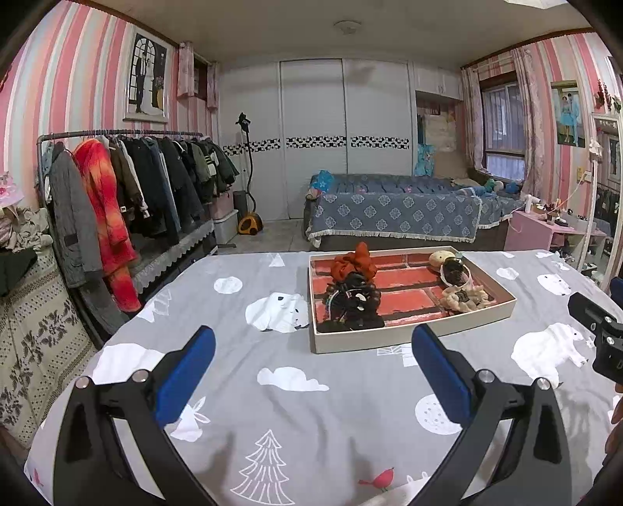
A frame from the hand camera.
Q: Relative to the camera, is the white wardrobe at column 312, row 136 nearer than the grey sheet at column 312, row 409?
A: no
Q: Quick sanity check: the spot at pixel column 198, row 220 more than 3 meters out from the camera?
A: no
Q: Could you estimate how far the blue floral cover at column 393, row 214 is from the camera (meters)?
A: 1.56 meters
Q: From the camera, how far is the clothes rack at column 129, row 183 (meters)?
A: 0.99 meters
Q: Camera distance of the spot at pixel column 388, row 225 (meters)?
A: 1.59 meters
Q: the depth at the spot at pixel column 273, row 173 (meters)?
A: 3.41 meters
